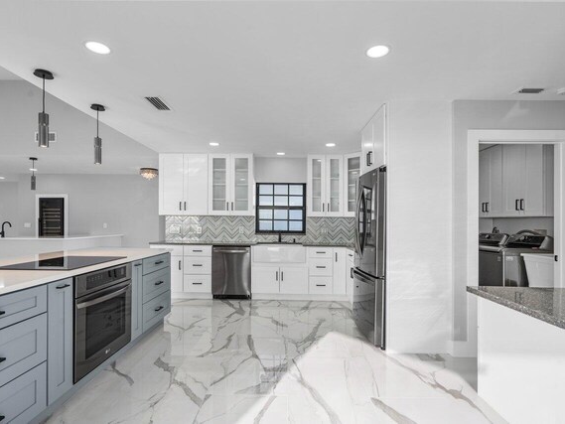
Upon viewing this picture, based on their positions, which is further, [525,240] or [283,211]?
[283,211]

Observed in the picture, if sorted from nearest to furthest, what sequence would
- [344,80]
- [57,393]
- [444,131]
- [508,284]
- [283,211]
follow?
[57,393] → [344,80] → [444,131] → [508,284] → [283,211]

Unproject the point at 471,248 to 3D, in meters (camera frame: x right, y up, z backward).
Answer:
(1.66, -0.32, -2.86)

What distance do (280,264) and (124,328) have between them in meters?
2.49

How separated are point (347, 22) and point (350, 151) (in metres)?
3.31

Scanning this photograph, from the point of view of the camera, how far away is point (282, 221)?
563cm

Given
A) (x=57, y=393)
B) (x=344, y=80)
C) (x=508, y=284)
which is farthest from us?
(x=508, y=284)

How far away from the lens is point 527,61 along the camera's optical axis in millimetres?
2163

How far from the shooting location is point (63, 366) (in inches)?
78.5

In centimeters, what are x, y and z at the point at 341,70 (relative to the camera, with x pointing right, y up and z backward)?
(42, 100, -231)

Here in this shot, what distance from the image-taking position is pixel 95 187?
25.9 feet

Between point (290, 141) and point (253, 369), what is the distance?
2.89 meters

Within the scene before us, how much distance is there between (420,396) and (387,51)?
2.26 meters

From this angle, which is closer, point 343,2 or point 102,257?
point 343,2

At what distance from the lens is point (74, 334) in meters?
2.10

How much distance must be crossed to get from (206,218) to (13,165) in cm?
439

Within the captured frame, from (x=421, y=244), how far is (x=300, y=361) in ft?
4.81

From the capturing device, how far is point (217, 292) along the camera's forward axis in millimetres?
4894

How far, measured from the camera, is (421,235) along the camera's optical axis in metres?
2.91

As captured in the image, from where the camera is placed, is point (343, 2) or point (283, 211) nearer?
point (343, 2)

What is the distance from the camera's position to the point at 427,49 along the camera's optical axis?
2.01 meters

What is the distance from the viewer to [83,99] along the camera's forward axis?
114 inches

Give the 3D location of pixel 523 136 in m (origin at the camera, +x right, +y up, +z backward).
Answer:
(2.14, 0.67, -2.88)
